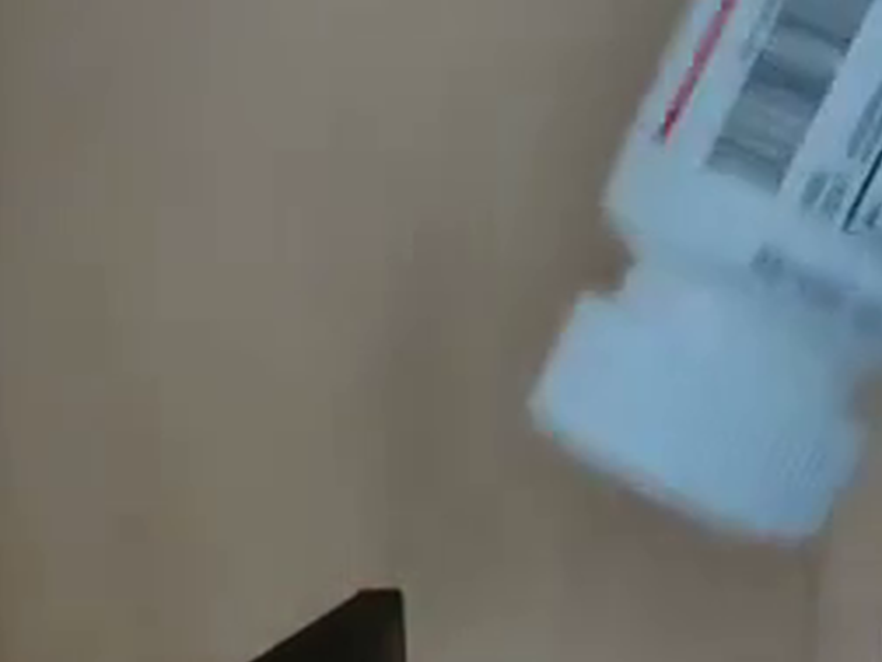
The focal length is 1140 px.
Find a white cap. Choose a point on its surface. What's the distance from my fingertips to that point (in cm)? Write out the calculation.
Where the fingertips would meet: pixel (666, 652), depth ≈ 11.0 cm
White cap: pixel (687, 397), depth ≈ 14.0 cm
Ahead = object depth − fingertip depth = 14.0 − 11.0 = 3.0 cm
Right of the fingertips ≈ 0.6 cm
Down from the fingertips ≈ -2.6 cm
Straight-line distance = √(ahead² + right² + down²) = √(3.0² + 0.6² + (-2.6)²) = 4.0 cm
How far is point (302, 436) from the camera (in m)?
0.18
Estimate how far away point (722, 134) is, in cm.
13.4
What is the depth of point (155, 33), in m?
0.17
